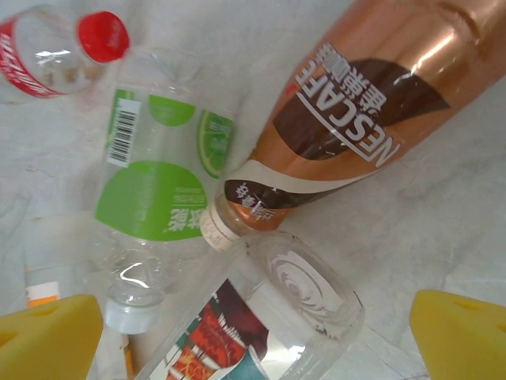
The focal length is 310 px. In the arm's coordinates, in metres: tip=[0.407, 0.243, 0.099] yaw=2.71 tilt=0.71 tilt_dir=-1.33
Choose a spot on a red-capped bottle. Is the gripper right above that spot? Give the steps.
Red-capped bottle: at (47, 43)
Where the gripper would land: (282, 292)
Error right in the image: about -0.175 m
Error up in the image: about 0.147 m
Image right, in the arm's axes = (cos(yaw), sin(yaw)) = (cos(2.71), sin(2.71)) = (-0.908, 0.418)
Image up, in the arm's axes = (-sin(yaw), cos(yaw)) = (-0.418, -0.908)
Move = error right * image right + error up * image up = -0.175 * (-0.908, 0.418) + 0.147 * (-0.418, -0.908) = (0.097, -0.207) m
Target = tip + move = (0.407, 0.243) + (0.097, -0.207) = (0.504, 0.036) m
Length of the move = sqrt(0.097^2 + (-0.207)^2) = 0.229 m
Lined up (within 0.02 m)? 0.229 >= 0.02, so no
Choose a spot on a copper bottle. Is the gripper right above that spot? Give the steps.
Copper bottle: at (356, 134)
Where the gripper would land: (282, 292)
Error right in the image: about 0.026 m
Error up in the image: about 0.057 m
Image right, in the arm's axes = (cos(yaw), sin(yaw)) = (cos(2.71), sin(2.71)) = (-0.908, 0.418)
Image up, in the arm's axes = (-sin(yaw), cos(yaw)) = (-0.418, -0.908)
Move = error right * image right + error up * image up = 0.026 * (-0.908, 0.418) + 0.057 * (-0.418, -0.908) = (-0.047, -0.041) m
Target = tip + move = (0.407, 0.243) + (-0.047, -0.041) = (0.360, 0.202) m
Length of the move = sqrt((-0.047)^2 + (-0.041)^2) = 0.062 m
Lined up (within 0.02 m)? 0.062 >= 0.02, so no
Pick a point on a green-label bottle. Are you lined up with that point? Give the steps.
Green-label bottle: at (158, 174)
Where the gripper would land: (282, 292)
Error right in the image: about -0.069 m
Error up in the image: about 0.049 m
Image right, in the arm's axes = (cos(yaw), sin(yaw)) = (cos(2.71), sin(2.71)) = (-0.908, 0.418)
Image up, in the arm's axes = (-sin(yaw), cos(yaw)) = (-0.418, -0.908)
Move = error right * image right + error up * image up = -0.069 * (-0.908, 0.418) + 0.049 * (-0.418, -0.908) = (0.042, -0.073) m
Target = tip + move = (0.407, 0.243) + (0.042, -0.073) = (0.449, 0.170) m
Length of the move = sqrt(0.042^2 + (-0.073)^2) = 0.084 m
Lined up (within 0.02 m)? 0.084 >= 0.02, so no
